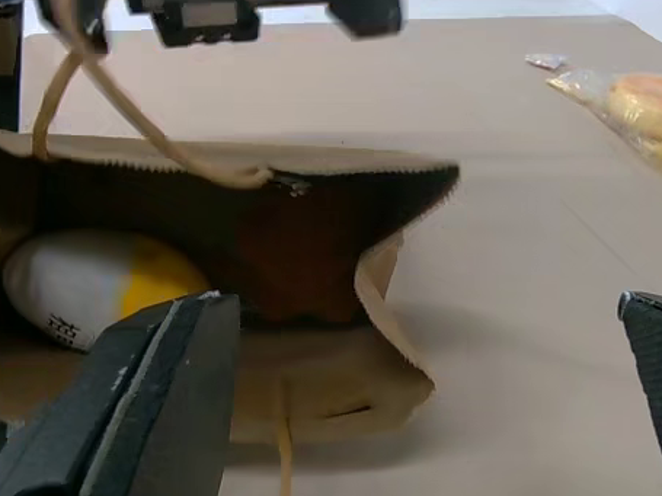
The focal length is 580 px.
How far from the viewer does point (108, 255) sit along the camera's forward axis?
24.5 cm

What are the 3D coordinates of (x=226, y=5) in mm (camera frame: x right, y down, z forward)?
(-36, -84, 202)

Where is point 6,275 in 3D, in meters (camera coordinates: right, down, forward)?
(-0.134, 0.012, 0.247)

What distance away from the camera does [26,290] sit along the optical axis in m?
0.243

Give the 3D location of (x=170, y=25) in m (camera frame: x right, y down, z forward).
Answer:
(-0.055, -0.078, 0.206)

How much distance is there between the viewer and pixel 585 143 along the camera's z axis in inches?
19.88

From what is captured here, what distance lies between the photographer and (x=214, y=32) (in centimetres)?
21.5

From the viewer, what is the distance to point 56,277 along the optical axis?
0.790 feet

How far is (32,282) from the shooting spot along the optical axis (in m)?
0.242

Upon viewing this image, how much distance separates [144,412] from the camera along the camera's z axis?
0.207 ft

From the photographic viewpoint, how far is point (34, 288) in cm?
24.2

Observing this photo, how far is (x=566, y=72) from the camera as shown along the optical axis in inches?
24.50
